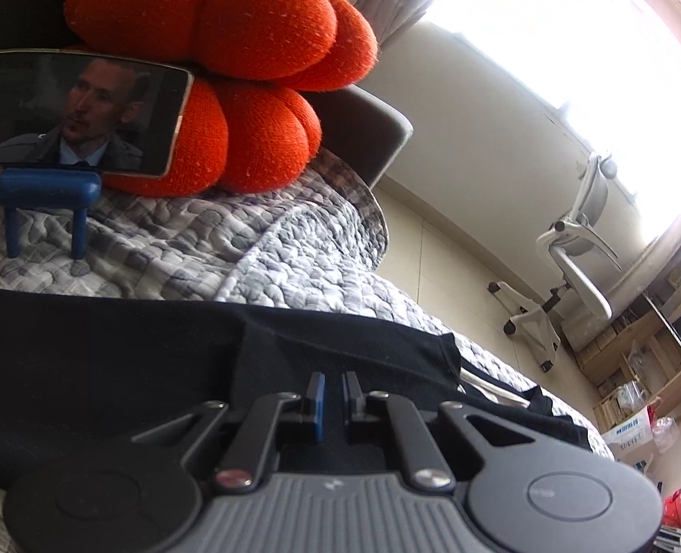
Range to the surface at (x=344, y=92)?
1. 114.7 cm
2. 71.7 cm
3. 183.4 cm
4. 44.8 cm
4.
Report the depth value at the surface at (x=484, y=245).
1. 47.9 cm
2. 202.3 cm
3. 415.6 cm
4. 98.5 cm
2.
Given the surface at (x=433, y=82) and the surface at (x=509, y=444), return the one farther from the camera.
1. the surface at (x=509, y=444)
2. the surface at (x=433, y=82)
2.
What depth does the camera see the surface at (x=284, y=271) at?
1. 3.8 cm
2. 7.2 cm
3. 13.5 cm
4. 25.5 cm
4.
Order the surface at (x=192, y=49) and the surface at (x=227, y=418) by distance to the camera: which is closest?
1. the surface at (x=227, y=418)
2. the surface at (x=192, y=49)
1.
